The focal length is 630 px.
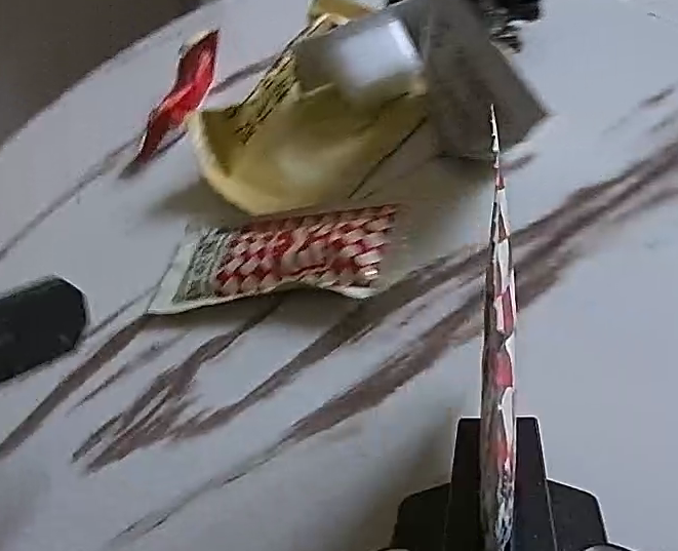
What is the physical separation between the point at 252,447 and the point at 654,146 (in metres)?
0.138

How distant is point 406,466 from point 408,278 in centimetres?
5.3

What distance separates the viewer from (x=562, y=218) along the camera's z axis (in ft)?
0.522

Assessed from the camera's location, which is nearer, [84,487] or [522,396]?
[522,396]

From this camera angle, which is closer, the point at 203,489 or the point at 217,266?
the point at 203,489

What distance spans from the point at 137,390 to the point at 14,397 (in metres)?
0.059

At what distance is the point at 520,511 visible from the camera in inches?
3.38

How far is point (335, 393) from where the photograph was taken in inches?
5.93

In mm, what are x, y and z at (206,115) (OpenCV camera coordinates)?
(-49, -56, 219)

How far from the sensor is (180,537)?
141 mm

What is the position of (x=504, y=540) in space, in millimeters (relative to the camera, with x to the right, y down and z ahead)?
(22, 37, 81)

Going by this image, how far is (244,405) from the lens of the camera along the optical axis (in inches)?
6.23

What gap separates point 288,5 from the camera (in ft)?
1.045

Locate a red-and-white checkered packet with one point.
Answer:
(502, 318)

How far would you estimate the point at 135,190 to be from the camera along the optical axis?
0.813 feet

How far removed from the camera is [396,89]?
206 millimetres

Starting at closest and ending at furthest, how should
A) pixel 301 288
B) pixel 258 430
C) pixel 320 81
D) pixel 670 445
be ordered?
pixel 670 445 → pixel 258 430 → pixel 301 288 → pixel 320 81

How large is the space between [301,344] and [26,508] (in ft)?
0.331
